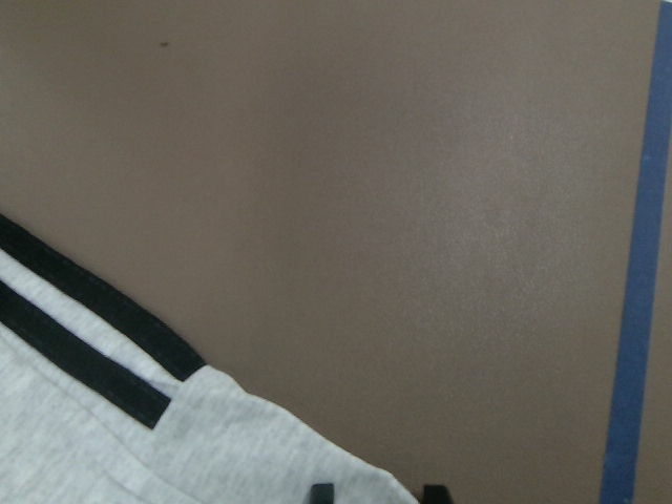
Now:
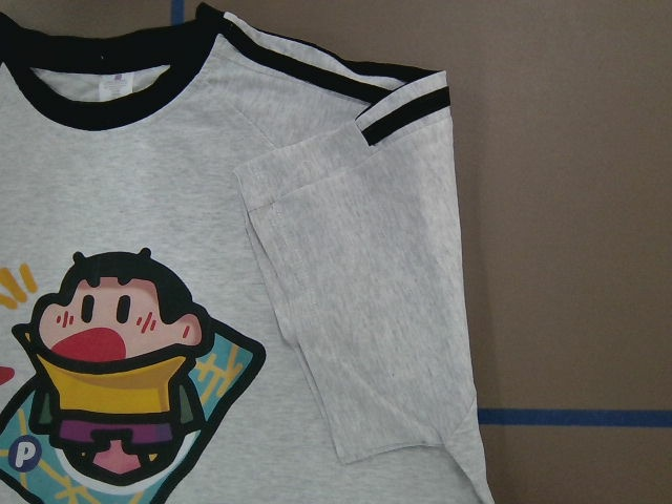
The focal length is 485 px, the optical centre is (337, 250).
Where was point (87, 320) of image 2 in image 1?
out of view
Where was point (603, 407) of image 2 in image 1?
out of view
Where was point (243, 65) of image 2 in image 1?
out of view
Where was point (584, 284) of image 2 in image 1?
out of view
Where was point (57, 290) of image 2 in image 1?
out of view
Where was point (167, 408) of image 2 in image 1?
out of view
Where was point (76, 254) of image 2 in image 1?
out of view
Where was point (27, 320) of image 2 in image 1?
out of view
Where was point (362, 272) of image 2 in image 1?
out of view
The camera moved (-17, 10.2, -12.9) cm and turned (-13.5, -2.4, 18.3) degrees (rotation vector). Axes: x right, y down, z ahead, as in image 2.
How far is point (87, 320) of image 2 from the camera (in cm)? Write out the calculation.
Match in image 1: out of view, so can't triangulate
Estimated depth ~ 34.4 cm
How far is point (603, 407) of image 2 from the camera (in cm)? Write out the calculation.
Match in image 1: out of view, so can't triangulate
Estimated depth ~ 29.2 cm
